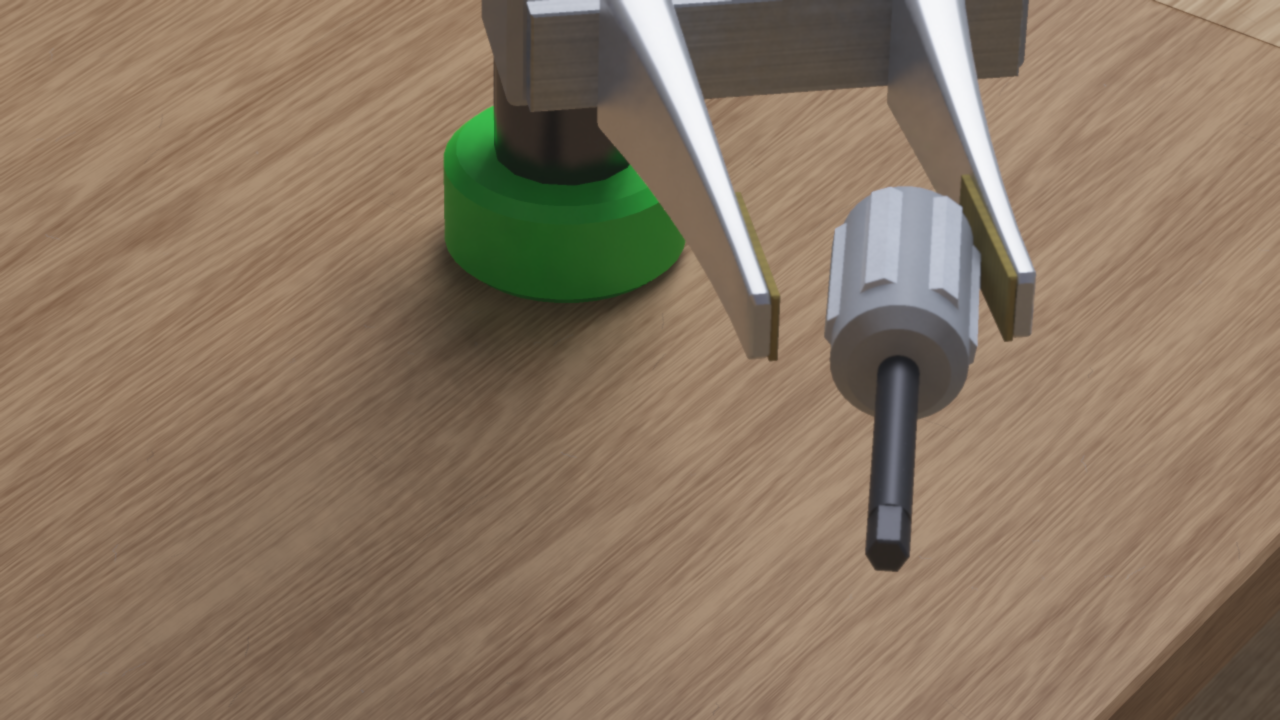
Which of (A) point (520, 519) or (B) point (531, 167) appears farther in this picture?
(B) point (531, 167)

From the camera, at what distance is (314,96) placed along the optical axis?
4.806 ft

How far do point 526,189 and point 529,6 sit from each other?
0.492 metres

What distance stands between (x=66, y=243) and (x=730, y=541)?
0.835ft

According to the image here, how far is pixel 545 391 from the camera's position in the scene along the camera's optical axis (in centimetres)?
132.6

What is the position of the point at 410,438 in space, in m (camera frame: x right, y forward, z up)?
(-0.067, 1.305, -0.023)

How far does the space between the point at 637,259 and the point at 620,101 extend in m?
0.503

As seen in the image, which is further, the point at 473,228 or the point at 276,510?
the point at 473,228

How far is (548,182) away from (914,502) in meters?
0.160

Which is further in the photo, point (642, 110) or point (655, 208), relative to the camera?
point (655, 208)

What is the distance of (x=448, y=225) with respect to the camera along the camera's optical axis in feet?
4.513

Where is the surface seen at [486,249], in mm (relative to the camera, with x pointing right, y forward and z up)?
(-47, 1359, 34)

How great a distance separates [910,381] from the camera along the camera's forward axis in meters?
0.768

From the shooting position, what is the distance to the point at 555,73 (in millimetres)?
866

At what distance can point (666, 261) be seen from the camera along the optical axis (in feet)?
4.500

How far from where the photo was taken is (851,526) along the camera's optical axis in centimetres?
127.2

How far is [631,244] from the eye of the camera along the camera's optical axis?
135.6 cm
